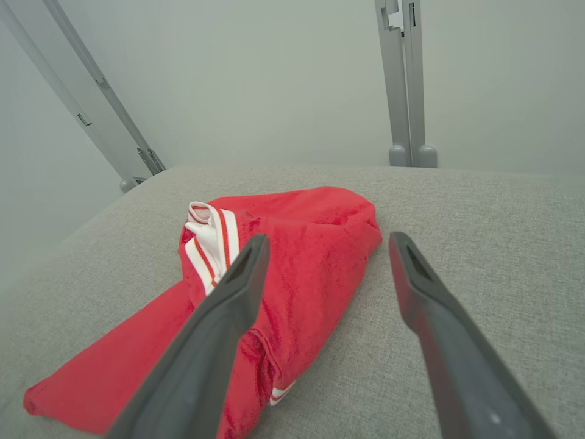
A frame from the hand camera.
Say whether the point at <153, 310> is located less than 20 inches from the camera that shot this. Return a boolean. true
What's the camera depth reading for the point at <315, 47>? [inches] 24.0 inches or so.
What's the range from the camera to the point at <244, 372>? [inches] Approximately 7.1 inches.
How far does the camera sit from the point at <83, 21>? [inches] 37.0 inches.
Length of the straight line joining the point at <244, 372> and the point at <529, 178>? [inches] 13.0 inches
